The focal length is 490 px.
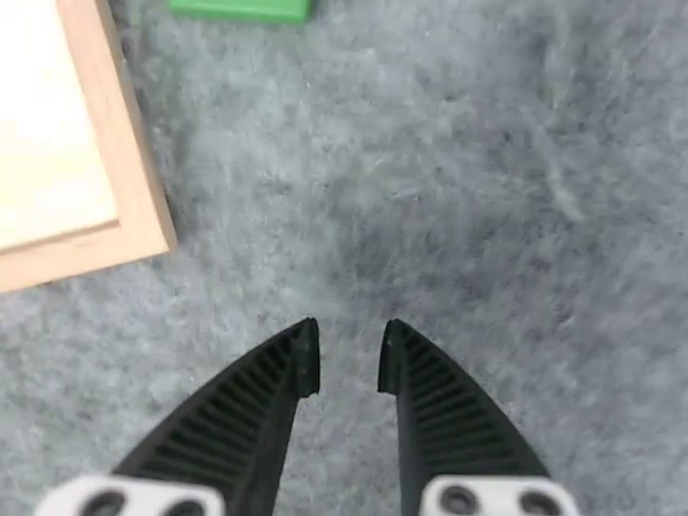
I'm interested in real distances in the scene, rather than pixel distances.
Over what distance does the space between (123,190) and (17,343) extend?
58 mm

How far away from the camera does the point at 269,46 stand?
5.39 inches

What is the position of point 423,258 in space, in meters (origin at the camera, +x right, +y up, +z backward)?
(0.025, -0.002, -0.144)

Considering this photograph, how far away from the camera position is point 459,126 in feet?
0.457

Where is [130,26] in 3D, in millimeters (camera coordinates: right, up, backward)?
(-58, 63, -136)

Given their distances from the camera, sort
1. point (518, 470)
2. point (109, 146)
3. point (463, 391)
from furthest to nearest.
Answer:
point (109, 146) > point (463, 391) > point (518, 470)

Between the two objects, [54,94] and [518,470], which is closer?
[518,470]

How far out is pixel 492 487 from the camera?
7.4 centimetres

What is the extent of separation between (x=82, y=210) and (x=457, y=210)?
0.356 ft

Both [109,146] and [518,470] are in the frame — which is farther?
[109,146]

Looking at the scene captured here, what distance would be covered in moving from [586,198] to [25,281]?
0.165 meters

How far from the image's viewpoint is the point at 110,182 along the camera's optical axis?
0.136 meters

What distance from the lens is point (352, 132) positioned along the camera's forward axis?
140 mm

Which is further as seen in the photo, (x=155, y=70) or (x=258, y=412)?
(x=155, y=70)

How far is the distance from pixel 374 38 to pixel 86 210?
0.095 metres

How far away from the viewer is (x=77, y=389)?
14.8cm

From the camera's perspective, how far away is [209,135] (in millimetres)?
140

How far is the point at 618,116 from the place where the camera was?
13.9cm

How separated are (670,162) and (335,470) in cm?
13.5

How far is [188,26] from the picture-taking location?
13.6 cm

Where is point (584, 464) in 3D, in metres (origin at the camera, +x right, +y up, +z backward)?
(0.077, -0.066, -0.153)

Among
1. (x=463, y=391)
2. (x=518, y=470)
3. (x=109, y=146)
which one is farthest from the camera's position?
(x=109, y=146)

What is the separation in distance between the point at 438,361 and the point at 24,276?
0.121m
